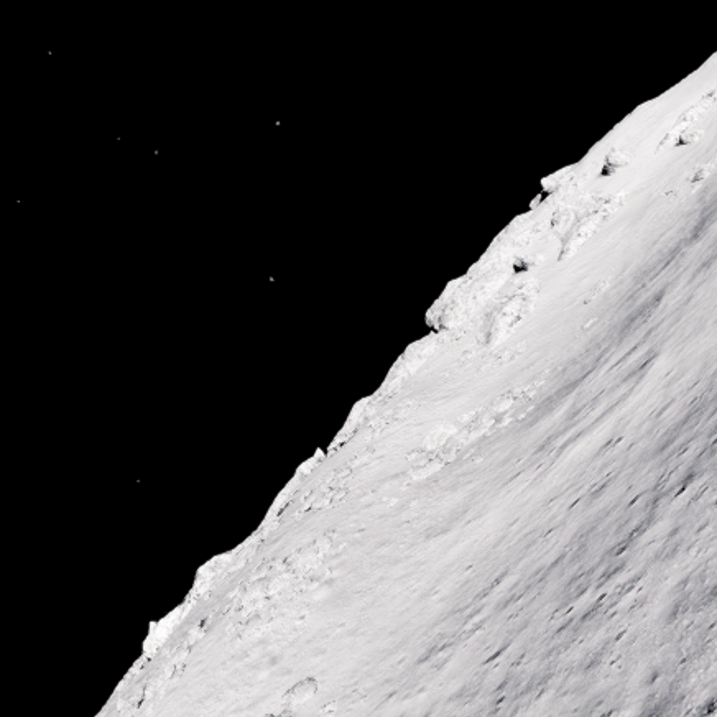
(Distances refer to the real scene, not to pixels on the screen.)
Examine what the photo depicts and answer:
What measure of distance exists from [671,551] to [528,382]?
25.6 meters

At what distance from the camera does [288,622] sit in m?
26.5

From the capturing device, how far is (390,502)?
30745 mm

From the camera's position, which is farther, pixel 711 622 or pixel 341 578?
pixel 341 578

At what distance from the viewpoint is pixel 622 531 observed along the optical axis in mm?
14133

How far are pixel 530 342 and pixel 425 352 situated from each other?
23.1 metres

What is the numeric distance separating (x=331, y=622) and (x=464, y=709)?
11.9 m

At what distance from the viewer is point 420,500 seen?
95.9 feet

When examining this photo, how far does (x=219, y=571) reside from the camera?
4783cm

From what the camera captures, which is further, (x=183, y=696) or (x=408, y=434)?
(x=408, y=434)

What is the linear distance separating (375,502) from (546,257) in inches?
1721

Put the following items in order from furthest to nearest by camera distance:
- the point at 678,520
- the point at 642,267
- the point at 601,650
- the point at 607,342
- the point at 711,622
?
1. the point at 642,267
2. the point at 607,342
3. the point at 678,520
4. the point at 601,650
5. the point at 711,622

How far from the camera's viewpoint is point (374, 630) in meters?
21.2

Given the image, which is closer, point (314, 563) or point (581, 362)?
point (314, 563)

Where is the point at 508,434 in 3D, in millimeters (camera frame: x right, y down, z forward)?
(8145, 4208, 30140)

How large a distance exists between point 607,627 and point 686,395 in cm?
892

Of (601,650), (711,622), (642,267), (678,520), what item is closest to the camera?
(711,622)

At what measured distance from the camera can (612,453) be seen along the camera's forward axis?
1850 cm

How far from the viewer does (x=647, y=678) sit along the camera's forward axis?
9.67 meters

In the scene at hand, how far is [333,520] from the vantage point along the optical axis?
34.5m

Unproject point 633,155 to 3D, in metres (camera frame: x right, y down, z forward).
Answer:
(33.44, -25.00, 68.32)

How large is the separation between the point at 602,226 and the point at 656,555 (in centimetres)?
5509

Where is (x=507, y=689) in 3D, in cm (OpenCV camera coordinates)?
(334, 759, 1259)
